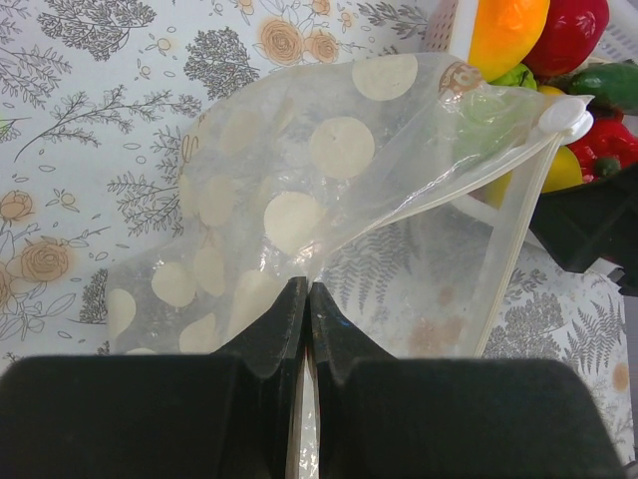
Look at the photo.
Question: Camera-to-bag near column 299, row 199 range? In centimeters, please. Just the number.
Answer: 16.6

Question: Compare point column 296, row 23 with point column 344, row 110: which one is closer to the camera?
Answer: point column 344, row 110

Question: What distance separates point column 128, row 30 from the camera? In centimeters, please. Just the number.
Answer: 28.3

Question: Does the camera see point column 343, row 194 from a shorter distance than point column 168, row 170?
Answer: yes

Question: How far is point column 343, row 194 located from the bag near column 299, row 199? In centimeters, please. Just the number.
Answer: 1.9

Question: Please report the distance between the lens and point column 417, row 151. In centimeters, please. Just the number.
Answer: 16.1

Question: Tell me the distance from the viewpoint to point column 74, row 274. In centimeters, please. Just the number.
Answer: 26.4

